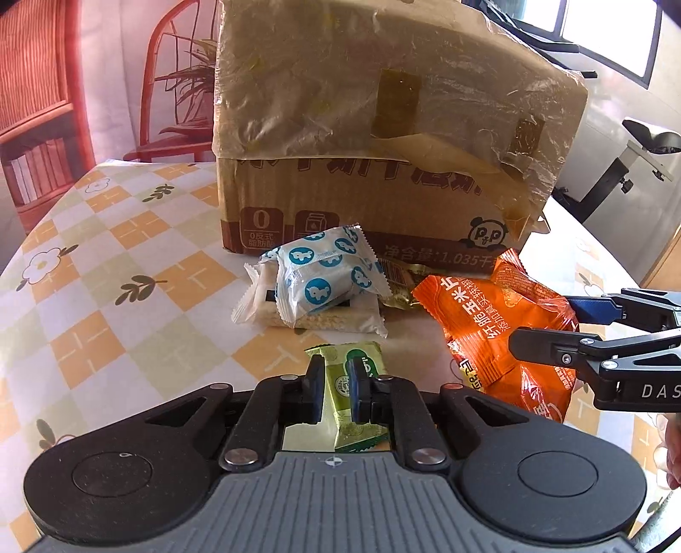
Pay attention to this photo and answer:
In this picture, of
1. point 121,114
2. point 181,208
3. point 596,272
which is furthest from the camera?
point 121,114

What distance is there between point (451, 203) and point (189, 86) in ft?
1.864

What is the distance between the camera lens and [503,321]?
0.165 meters

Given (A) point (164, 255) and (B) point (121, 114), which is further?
(B) point (121, 114)

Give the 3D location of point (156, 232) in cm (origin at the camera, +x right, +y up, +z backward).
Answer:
(-18.2, 5.8, -28.6)

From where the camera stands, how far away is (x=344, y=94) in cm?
17.8

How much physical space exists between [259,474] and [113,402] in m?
0.171

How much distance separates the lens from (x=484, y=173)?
17.4 cm

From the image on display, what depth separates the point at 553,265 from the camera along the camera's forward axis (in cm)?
34.3

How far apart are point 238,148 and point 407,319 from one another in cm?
18.2

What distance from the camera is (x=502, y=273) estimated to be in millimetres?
203

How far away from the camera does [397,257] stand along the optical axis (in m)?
0.282

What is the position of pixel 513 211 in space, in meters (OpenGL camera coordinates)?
(0.120, 0.052, -0.185)

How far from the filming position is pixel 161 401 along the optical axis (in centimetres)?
17.1

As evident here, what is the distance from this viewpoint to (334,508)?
4.6cm

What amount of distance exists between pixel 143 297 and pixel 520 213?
288mm

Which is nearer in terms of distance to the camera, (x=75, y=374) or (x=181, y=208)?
(x=75, y=374)

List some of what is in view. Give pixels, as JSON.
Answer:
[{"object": "green packet", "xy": [341, 409]}]
